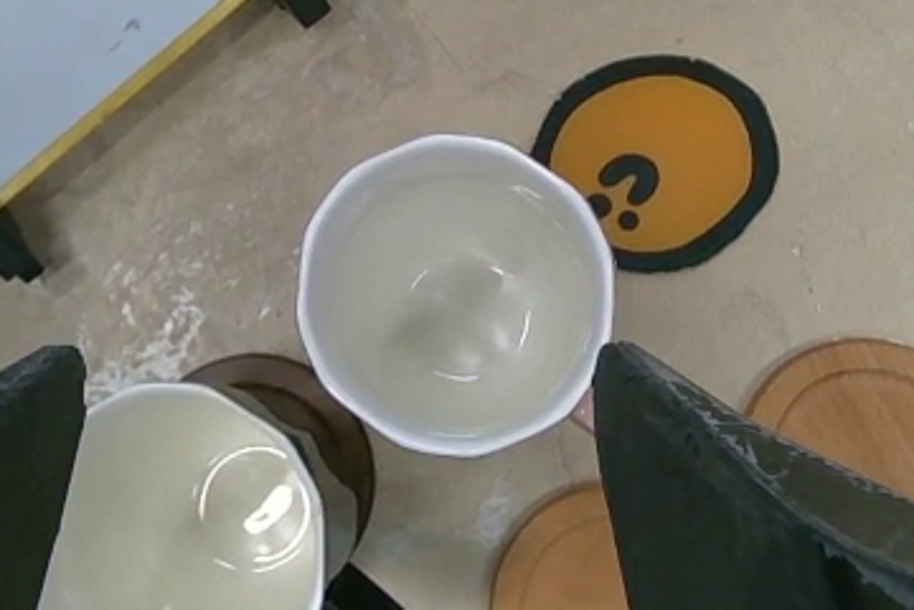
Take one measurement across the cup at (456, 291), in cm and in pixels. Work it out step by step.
Physical size ≈ 8.2 cm
Edge pixels: (439, 454), (472, 138)
Size in the image = √((472 − 439)² + (454 − 138)²) = 318 px
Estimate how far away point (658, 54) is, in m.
0.380
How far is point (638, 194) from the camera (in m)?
0.369
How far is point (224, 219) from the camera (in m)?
0.387
